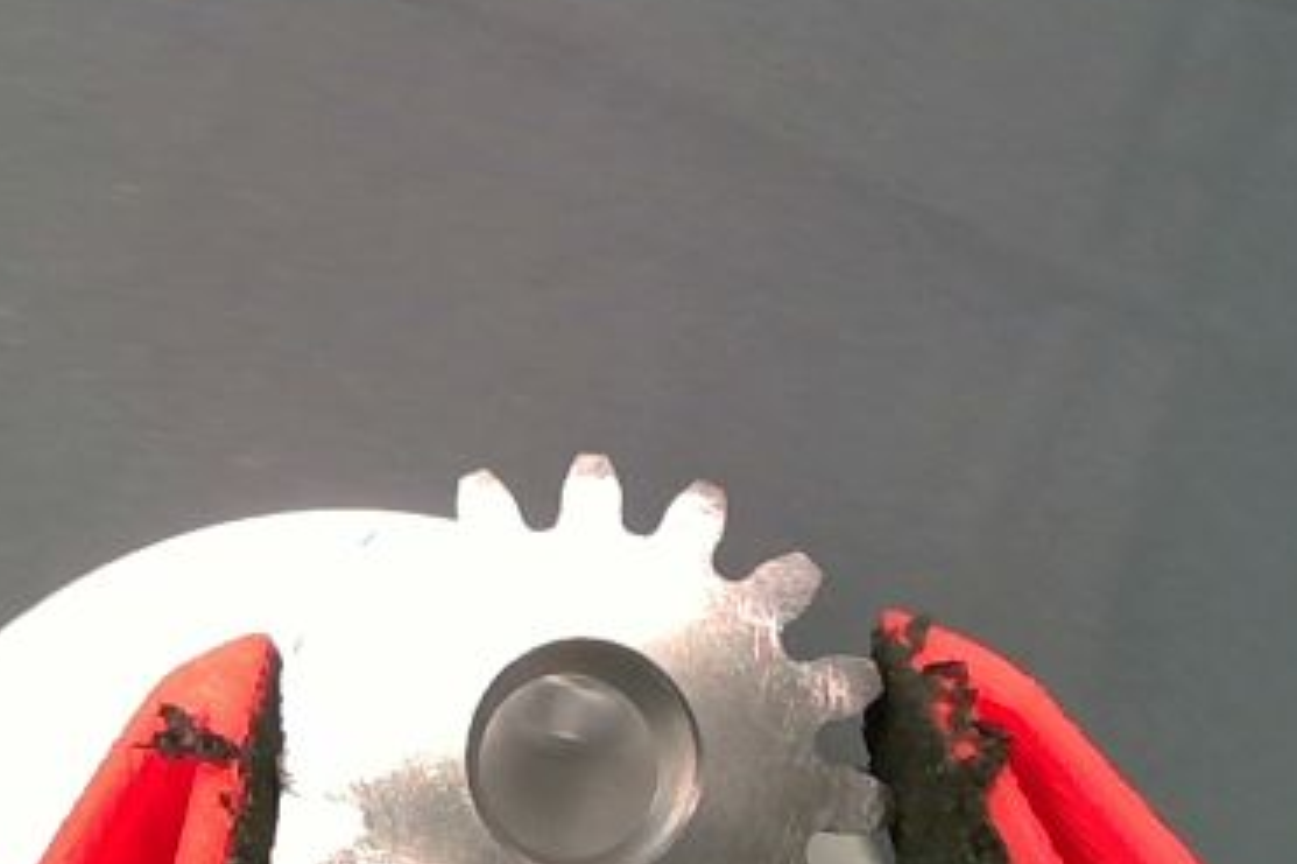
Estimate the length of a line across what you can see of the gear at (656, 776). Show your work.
Real size ≈ 3.7 cm
Edges: (295, 776), (865, 776)
Apparent size = 865 - 295 = 570 px
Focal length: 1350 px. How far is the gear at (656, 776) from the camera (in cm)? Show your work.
Depth = focal length · real size / apparent size = 1350 · 3.7 / 570 = 8.8 cm
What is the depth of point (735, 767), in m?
0.087
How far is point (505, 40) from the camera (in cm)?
19.6
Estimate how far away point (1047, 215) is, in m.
0.189
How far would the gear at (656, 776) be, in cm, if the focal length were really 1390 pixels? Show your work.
Depth = focal length · real size / apparent size = 1390 · 3.7 / 570 = 9.0 cm
